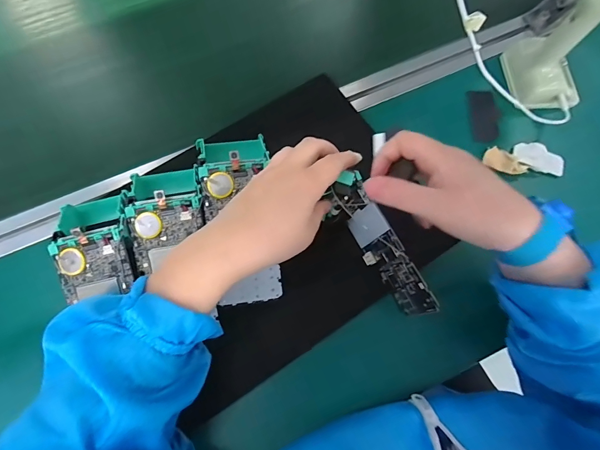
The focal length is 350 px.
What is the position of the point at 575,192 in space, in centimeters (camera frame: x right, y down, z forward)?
(60.1, -7.1, 84.0)

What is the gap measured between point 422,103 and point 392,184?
0.265 m

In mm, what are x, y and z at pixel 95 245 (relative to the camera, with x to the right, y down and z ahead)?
(-185, 18, 303)

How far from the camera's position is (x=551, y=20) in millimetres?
495

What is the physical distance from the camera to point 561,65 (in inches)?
17.72

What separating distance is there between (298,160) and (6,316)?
3.372 feet

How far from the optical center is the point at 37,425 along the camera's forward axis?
0.229 meters

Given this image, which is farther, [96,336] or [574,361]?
[574,361]

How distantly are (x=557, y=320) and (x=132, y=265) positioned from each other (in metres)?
0.349

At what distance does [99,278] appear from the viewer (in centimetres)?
30.5

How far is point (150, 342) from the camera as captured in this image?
24.0cm

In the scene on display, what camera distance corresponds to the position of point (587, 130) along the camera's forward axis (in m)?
0.738

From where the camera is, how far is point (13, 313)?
2.912 feet

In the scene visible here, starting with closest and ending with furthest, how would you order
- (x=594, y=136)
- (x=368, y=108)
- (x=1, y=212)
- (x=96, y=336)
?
(x=96, y=336)
(x=368, y=108)
(x=594, y=136)
(x=1, y=212)

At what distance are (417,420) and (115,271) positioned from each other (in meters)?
0.283

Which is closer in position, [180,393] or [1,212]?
[180,393]

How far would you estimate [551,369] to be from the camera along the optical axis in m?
0.313

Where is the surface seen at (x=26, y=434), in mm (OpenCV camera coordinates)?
(-191, 146, 229)

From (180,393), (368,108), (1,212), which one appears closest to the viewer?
(180,393)

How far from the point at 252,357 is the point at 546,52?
0.475m

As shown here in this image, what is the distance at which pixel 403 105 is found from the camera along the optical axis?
1.687 feet

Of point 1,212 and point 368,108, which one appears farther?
point 1,212
